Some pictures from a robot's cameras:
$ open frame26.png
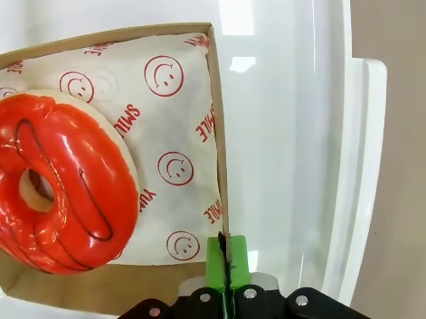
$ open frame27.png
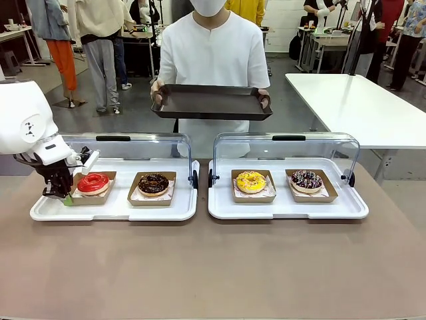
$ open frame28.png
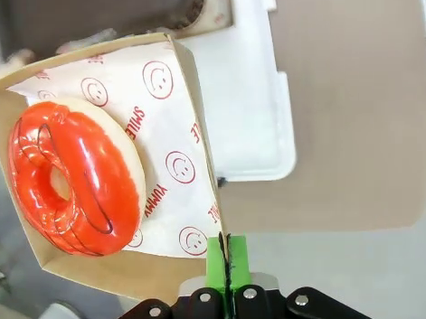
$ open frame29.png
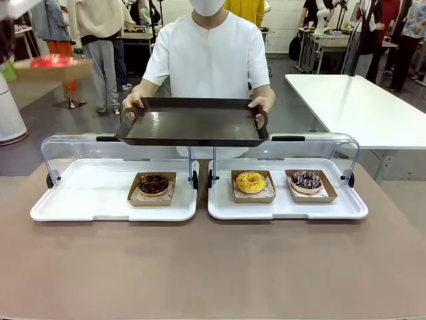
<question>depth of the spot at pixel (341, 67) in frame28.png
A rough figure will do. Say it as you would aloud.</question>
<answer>forty-eight centimetres</answer>
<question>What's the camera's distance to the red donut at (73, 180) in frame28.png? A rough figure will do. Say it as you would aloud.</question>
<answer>fourteen centimetres</answer>
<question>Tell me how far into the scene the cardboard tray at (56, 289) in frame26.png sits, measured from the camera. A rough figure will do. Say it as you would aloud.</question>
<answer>seventeen centimetres</answer>
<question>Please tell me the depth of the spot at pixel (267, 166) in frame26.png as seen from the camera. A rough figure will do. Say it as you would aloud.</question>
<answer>sixteen centimetres</answer>
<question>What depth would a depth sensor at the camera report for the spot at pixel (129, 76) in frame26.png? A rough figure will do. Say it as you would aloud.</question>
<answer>fourteen centimetres</answer>
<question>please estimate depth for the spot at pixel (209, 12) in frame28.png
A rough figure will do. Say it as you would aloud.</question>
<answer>fifty centimetres</answer>
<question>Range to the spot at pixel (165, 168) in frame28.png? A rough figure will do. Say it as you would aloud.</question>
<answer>sixteen centimetres</answer>
